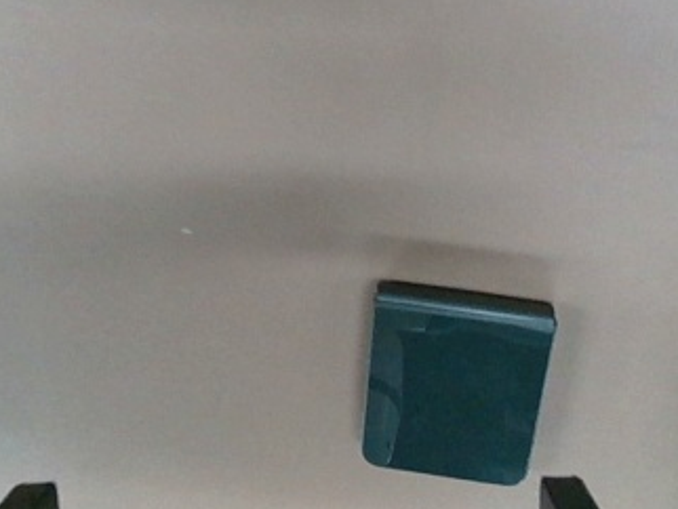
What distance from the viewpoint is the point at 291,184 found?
31.1 centimetres

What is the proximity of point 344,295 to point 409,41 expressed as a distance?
106 mm

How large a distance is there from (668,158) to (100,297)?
23.4cm

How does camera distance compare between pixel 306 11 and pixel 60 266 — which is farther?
pixel 60 266

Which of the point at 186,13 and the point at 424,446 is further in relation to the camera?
the point at 424,446

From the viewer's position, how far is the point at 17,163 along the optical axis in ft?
1.079

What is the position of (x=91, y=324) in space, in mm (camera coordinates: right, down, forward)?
(-107, 30, 358)

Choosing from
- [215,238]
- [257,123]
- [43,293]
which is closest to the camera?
[257,123]

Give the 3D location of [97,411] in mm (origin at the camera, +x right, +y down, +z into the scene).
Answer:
(-110, 71, 380)

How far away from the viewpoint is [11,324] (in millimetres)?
366

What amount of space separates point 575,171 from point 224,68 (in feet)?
0.435

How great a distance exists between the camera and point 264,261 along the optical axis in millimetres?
329

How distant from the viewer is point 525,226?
302 millimetres

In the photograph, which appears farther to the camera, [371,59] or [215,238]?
[215,238]

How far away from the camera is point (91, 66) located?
30.4 centimetres

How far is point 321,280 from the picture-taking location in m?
0.328

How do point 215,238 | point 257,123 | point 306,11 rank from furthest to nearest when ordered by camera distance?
point 215,238 → point 257,123 → point 306,11

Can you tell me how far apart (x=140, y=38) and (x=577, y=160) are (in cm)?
16.5

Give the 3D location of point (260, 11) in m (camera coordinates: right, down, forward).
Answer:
(-0.028, -0.086, 0.283)

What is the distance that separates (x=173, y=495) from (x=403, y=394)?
0.134m

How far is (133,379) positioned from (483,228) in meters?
0.171

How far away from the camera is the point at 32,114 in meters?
0.318

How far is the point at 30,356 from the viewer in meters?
0.373
